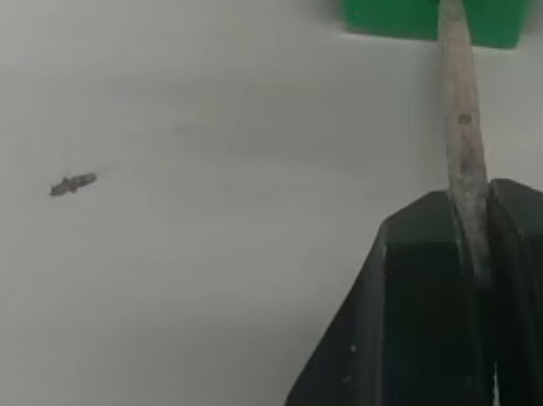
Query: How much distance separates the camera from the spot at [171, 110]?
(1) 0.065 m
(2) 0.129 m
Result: 2
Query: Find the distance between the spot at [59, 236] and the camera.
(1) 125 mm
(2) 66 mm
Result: 1
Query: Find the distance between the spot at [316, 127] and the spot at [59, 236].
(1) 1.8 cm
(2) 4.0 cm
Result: 2
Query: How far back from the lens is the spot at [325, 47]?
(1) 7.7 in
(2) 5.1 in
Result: 2
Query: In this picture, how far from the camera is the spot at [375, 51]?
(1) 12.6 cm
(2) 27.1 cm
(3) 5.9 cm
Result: 1
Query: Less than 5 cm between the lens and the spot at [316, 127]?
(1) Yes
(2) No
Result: 2
